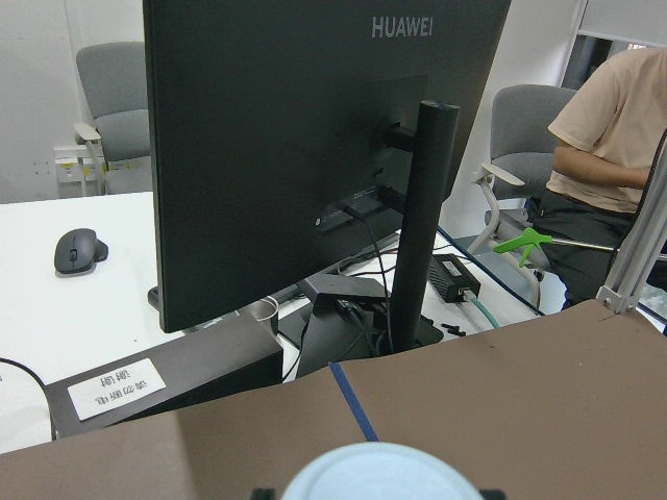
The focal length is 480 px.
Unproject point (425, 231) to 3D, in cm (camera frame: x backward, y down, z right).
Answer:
(-52.9, -1.8, 10.0)

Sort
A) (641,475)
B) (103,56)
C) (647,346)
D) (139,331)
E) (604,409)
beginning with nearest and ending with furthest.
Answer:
(641,475)
(604,409)
(647,346)
(139,331)
(103,56)

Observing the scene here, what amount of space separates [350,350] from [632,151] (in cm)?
129.9

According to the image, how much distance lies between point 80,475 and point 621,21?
222.7 cm

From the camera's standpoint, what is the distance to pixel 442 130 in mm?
475

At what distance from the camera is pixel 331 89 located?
1.440ft

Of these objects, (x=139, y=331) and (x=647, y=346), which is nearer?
(x=647, y=346)

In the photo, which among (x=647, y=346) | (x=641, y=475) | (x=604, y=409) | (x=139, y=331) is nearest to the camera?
(x=641, y=475)

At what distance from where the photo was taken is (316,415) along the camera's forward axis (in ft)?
1.381

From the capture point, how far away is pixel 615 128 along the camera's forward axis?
4.770 feet

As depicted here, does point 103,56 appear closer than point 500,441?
No

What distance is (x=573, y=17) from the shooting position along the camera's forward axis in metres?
1.962

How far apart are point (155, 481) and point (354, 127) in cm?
35.7

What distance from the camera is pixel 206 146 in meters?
0.375

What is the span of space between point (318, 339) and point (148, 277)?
31.6cm

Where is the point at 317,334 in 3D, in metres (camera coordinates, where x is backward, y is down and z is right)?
(-0.602, 0.108, -0.022)

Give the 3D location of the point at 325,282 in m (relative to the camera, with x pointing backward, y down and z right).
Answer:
(-0.666, 0.048, -0.013)

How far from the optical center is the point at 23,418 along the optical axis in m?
0.512

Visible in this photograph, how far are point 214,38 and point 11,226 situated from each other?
70.6 centimetres

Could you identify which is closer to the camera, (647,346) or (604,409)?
(604,409)

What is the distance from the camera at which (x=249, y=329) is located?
1.856ft

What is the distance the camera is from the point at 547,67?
203.3 centimetres

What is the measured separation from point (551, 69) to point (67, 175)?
211.0 cm
